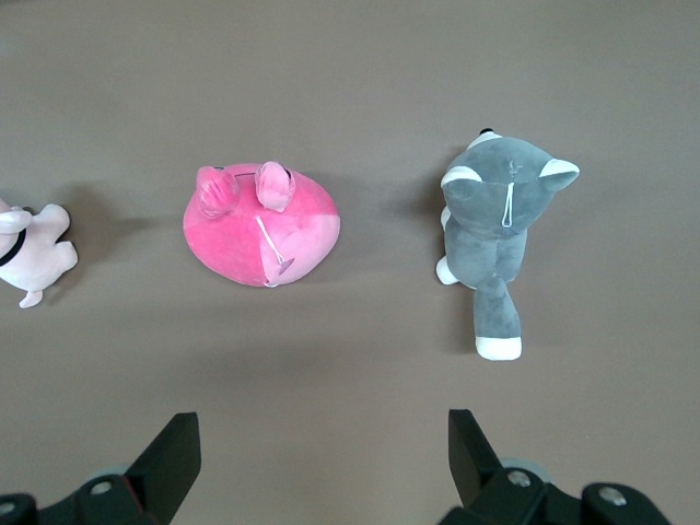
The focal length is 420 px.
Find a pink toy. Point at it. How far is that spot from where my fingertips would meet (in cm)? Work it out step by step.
Where the fingertips would meet: at (324, 418), depth ≈ 16.4 cm
Pink toy: at (260, 224), depth ≈ 45.5 cm
Ahead = object depth − fingertip depth = 45.5 − 16.4 = 29.1 cm
Right of the fingertips ≈ -8.8 cm
Down from the fingertips ≈ -10.2 cm
Distance = √(ahead² + right² + down²) = √(29.1² + (-8.8)² + (-10.2)²) = 32.1 cm
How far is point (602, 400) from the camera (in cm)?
60.4
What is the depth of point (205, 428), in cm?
63.3
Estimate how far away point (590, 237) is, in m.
0.586
